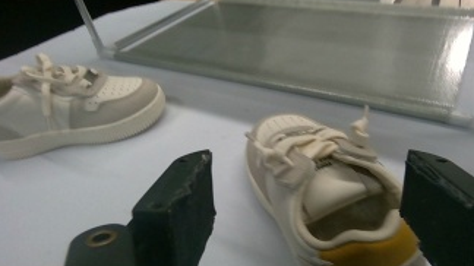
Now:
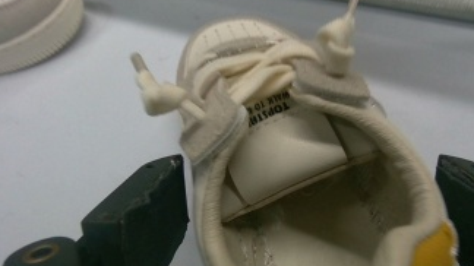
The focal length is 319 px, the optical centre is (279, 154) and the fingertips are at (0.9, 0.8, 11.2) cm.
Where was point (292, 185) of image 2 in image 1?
[336, 206]
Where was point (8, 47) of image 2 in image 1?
[115, 125]
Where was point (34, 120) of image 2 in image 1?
[131, 175]
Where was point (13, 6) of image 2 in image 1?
[127, 99]
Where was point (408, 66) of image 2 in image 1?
[398, 147]
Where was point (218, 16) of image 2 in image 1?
[269, 111]
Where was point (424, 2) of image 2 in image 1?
[405, 107]
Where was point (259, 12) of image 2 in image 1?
[294, 109]
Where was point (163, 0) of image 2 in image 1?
[220, 97]
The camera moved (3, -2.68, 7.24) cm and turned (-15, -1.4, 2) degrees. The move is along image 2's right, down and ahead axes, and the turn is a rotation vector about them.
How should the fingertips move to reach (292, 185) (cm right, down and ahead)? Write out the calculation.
In image 1: (336, 206)
Lens distortion: small
Corrected for the turn = (336, 206) rotated by (15, 1.4, -2) degrees = (344, 120)
Disparity in y = 120 − 185 = -65 px
Pixels from centre = 120 − 154 = -34 px
Depth = (focal length × move down − pixels from centre × move ahead) / disparity = (319 × (-2.68) − (-34) × 7.24) / (-65) = (-854.92 − (-246.16)) / (-65) = -608.76 / (-65) = 9.4 cm
Right of the camera = (x − centre x) × depth / focal length = (292 − 279) × 9.4 / 319 = 0.4 cm
Down from the camera = (y − centre y) × depth / focal length = (185 − 154) × 9.4 / 319 = 0.9 cm
From the fingertips = (right, down, depth) − fingertips = (0.4, 0.9, 9.4) − (0.9, 0.8, 11.2) = (-0.5, 0.1, -1.8) cm
If I closed now, would that point be between the fingertips? yes
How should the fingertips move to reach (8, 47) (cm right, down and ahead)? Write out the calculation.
In image 1: (115, 125)
Lens distortion: small
Corrected for the turn = (115, 125) rotated by (15, 1.4, -2) degrees = (113, 44)
Disparity in x = 113 − 8 = 105 px
Pixels from centre = 113 − 279 = -166 px
Depth = (focal length × move right − pixels from centre × move ahead) / disparity = (319 × 3 − (-166) × 7.24) / 105 = (957 − (-1201.84)) / 105 = 2158.84 / 105 = 20.6 cm
Right of the camera ≈ -17.7 cm
Down from the camera ≈ -7.0 cm
From the fingertips = (right, down, depth) − fingertips = (-17.7, -7.0, 20.6) − (0.9, 0.8, 11.2) = (-18.6, -7.8, 9.4) cm
If I closed now, would that point be between the fingertips? no
